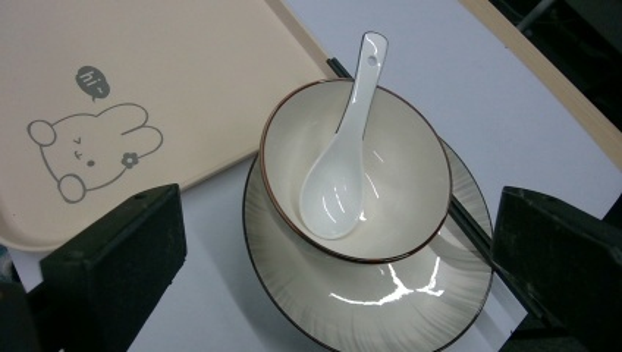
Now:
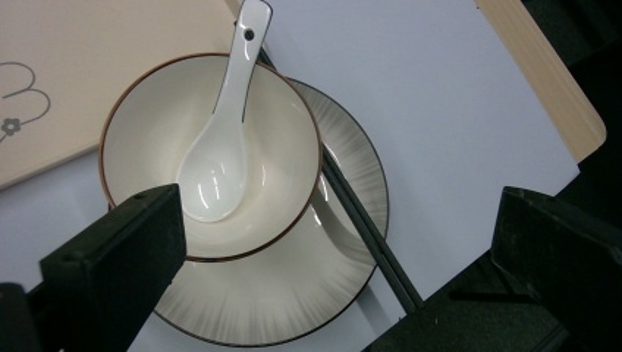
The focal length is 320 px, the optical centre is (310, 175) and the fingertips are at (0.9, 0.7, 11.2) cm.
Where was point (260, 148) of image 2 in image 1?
[374, 166]
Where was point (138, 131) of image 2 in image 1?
[277, 147]
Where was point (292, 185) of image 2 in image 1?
[405, 199]
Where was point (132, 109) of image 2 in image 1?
[278, 125]
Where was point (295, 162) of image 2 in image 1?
[409, 176]
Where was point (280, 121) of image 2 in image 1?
[396, 137]
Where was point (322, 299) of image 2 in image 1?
[447, 312]
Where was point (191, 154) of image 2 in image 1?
[313, 172]
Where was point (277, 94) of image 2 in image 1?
[394, 112]
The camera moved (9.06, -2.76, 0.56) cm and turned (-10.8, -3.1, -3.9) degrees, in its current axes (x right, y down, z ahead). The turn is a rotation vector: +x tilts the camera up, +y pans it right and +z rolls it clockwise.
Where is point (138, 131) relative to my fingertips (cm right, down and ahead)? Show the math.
Same point in image 1: (277, 147)
Lens distortion: small
With the camera's turn undone = (277, 147) rotated by (10.8, 3.1, 3.9) degrees = (298, 83)
Disparity in x = 298 − 138 = 160 px
Pixels from centre = 298 − 310 = -12 px
Depth = (focal length × move right − pixels from centre × move ahead) / disparity = (320 × 9.06 − (-12) × 0.56) / 160 = (2899.2 − (-6.72)) / 160 = 2905.92 / 160 = 18.2 cm
Right of the camera = (x − centre x) × depth / focal length = (138 − 310) × 18.2 / 320 = -9.8 cm
Down from the camera = (y − centre y) × depth / focal length = (131 − 175) × 18.2 / 320 = -2.5 cm
From the fingertips = (right, down, depth) − fingertips = (-9.8, -2.5, 18.2) − (0.9, 0.7, 11.2) = (-10.7, -3.2, 7.0) cm
Would closing now pinch that exact spot? no
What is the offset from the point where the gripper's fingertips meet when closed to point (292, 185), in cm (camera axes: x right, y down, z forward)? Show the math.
Same point in image 1: (405, 199)
Lens distortion: small
With the camera's turn undone = (405, 199) rotated by (10.8, 3.1, 3.9) degrees = (425, 146)
Disparity in x = 425 − 292 = 133 px
Pixels from centre = 425 − 310 = 115 px
Depth = (focal length × move right − pixels from centre × move ahead) / disparity = (320 × 9.06 − 115 × 0.56) / 133 = (2899.2 − 64.4) / 133 = 2834.8 / 133 = 21.3 cm
Right of the camera = (x − centre x) × depth / focal length = (292 − 310) × 21.3 / 320 = -1.2 cm
Down from the camera = (y − centre y) × depth / focal length = (185 − 175) × 21.3 / 320 = 0.7 cm
From the fingertips = (right, down, depth) − fingertips = (-1.2, 0.7, 21.3) − (0.9, 0.7, 11.2) = (-2.1, 0.0, 10.1) cm
Would closing now pinch that exact spot? no
